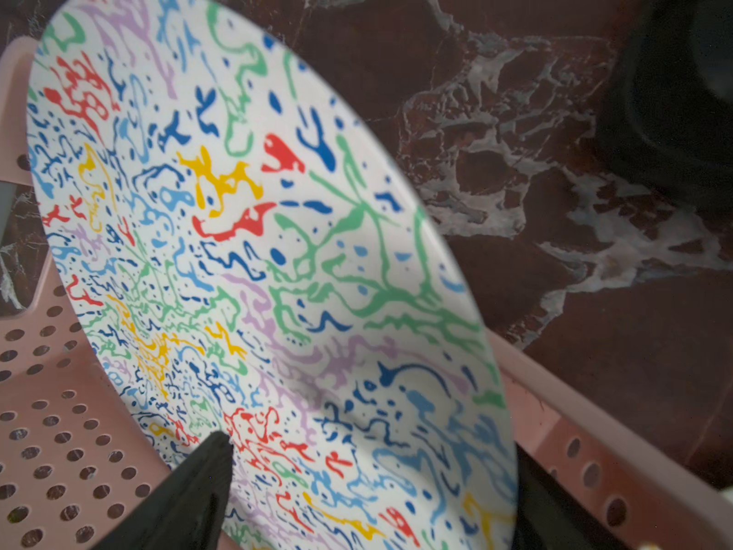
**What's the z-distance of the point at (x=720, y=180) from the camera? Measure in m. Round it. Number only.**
0.09

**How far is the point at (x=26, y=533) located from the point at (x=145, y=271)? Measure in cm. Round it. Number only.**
16

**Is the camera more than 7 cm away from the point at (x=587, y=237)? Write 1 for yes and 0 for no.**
1

